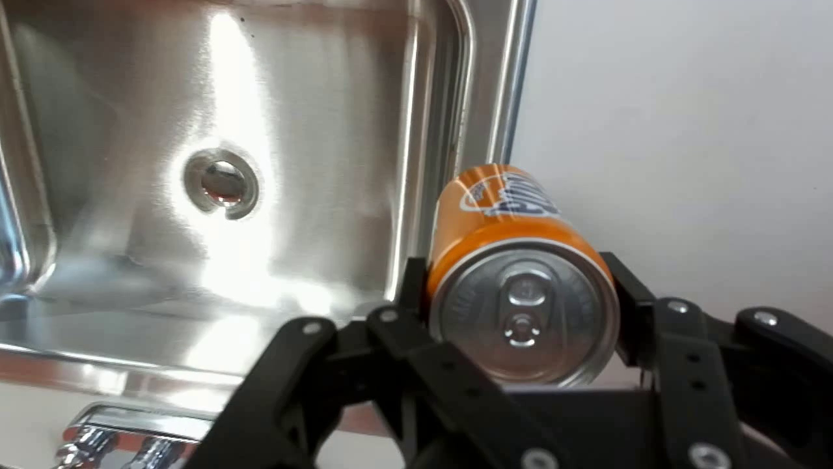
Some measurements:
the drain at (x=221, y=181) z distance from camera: 43.9 cm
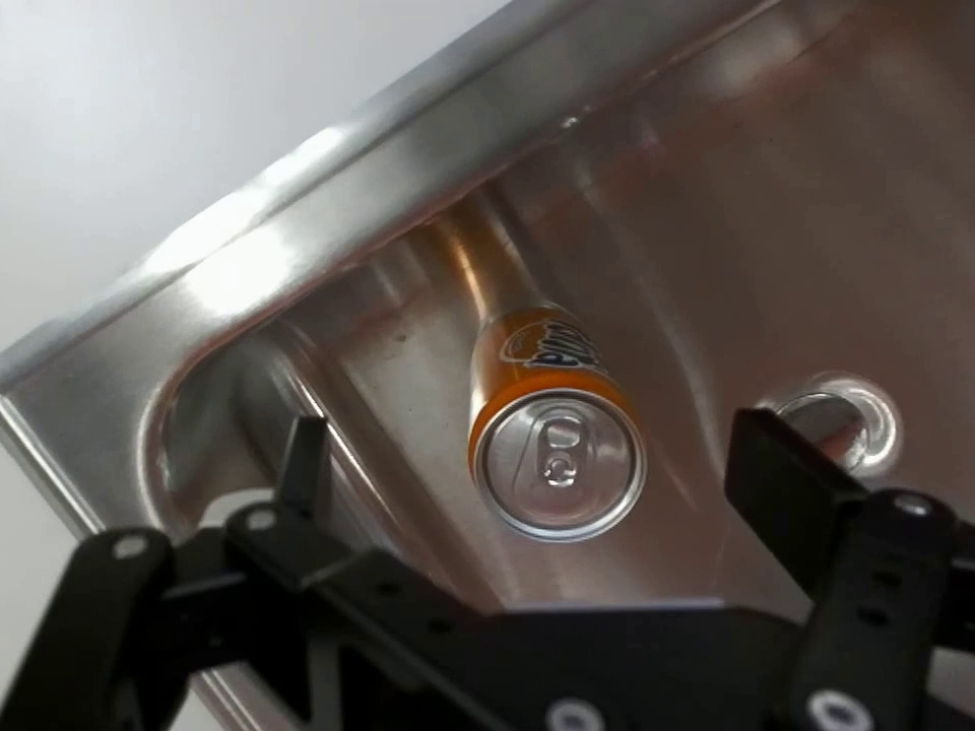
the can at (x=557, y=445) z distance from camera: 23.4 cm
